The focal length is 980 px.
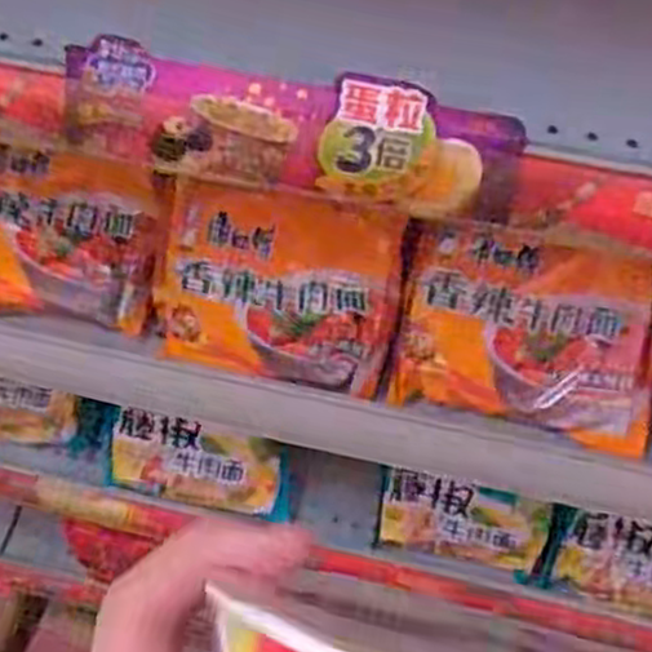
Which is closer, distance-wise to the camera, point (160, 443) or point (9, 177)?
point (9, 177)

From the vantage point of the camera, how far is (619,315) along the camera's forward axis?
58.6 centimetres

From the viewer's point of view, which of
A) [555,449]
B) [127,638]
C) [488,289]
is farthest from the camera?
[555,449]

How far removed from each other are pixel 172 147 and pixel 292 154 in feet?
0.175

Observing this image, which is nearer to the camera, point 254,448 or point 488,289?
point 488,289

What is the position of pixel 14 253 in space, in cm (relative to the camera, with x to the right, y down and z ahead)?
(-20.0, -4.6, 62.3)

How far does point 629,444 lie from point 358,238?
209 millimetres

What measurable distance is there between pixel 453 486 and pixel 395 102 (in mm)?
444

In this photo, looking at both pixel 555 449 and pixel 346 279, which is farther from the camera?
pixel 555 449

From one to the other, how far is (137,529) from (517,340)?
40.9 centimetres

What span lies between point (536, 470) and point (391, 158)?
1.386ft

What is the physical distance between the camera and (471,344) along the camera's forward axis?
584 mm

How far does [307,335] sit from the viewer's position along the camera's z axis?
59.5 centimetres

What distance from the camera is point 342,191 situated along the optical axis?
425 mm

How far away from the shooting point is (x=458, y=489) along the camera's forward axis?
0.785 m

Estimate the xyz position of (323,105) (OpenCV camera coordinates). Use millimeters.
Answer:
(-1, -94, 414)

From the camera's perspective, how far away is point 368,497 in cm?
80.0

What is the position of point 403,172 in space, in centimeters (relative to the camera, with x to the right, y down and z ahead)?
(3.3, -6.5, 41.5)

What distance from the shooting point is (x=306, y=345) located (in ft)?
1.957

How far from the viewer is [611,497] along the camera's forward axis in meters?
0.765

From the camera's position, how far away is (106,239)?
618 mm

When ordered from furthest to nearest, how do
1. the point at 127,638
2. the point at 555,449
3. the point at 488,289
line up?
the point at 555,449
the point at 488,289
the point at 127,638

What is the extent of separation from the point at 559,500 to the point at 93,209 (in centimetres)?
41.7
